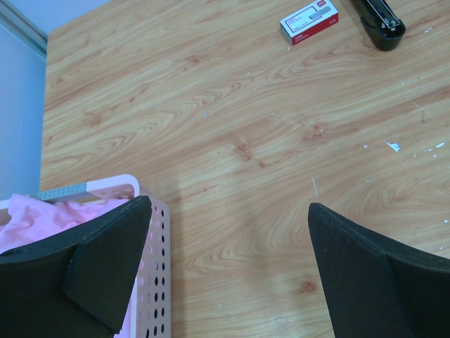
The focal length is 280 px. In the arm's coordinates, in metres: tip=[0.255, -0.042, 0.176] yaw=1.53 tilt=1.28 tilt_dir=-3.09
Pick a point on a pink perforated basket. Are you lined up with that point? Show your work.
Pink perforated basket: at (148, 318)
Going straight down, the gripper lands at: (275, 246)
Error right in the picture ≈ -0.111 m
Error up in the picture ≈ -0.072 m
Picture right, in the arm's axes = (cos(yaw), sin(yaw)) = (cos(1.53), sin(1.53)) = (0.041, 0.999)
Picture up, in the arm's axes = (-sin(yaw), cos(yaw)) = (-0.999, 0.041)
Move = error right × picture right + error up × picture up = -0.111 × (0.041, 0.999) + (-0.072) × (-0.999, 0.041) = (0.067, -0.114) m
New position = tip + move = (0.255, -0.042) + (0.067, -0.114) = (0.322, -0.156) m
Length of the move = √(0.067² + (-0.114)²) = 0.132 m
Lined up (within 0.02 m)? 0.132 ≥ 0.02, so no
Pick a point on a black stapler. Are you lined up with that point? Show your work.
Black stapler: at (384, 28)
Going straight down, the gripper lands at: (275, 246)
Error right in the picture ≈ 0.142 m
Error up in the picture ≈ 0.237 m
Picture right, in the arm's axes = (cos(yaw), sin(yaw)) = (cos(1.53), sin(1.53)) = (0.041, 0.999)
Picture up, in the arm's axes = (-sin(yaw), cos(yaw)) = (-0.999, 0.041)
Move = error right × picture right + error up × picture up = 0.142 × (0.041, 0.999) + 0.237 × (-0.999, 0.041) = (-0.231, 0.152) m
New position = tip + move = (0.255, -0.042) + (-0.231, 0.152) = (0.024, 0.110) m
Length of the move = √((-0.231)² + 0.152²) = 0.277 m
Lined up (within 0.02 m)? 0.277 ≥ 0.02, so no
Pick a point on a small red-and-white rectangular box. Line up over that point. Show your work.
Small red-and-white rectangular box: at (316, 17)
Going straight down, the gripper lands at: (275, 246)
Error right in the picture ≈ 0.072 m
Error up in the picture ≈ 0.291 m
Picture right, in the arm's axes = (cos(yaw), sin(yaw)) = (cos(1.53), sin(1.53)) = (0.041, 0.999)
Picture up, in the arm's axes = (-sin(yaw), cos(yaw)) = (-0.999, 0.041)
Move = error right × picture right + error up × picture up = 0.072 × (0.041, 0.999) + 0.291 × (-0.999, 0.041) = (-0.288, 0.084) m
New position = tip + move = (0.255, -0.042) + (-0.288, 0.084) = (-0.033, 0.042) m
Length of the move = √((-0.288)² + 0.084²) = 0.300 m
Lined up before moving (within 0.02 m)? 0.300 ≥ 0.02, so no
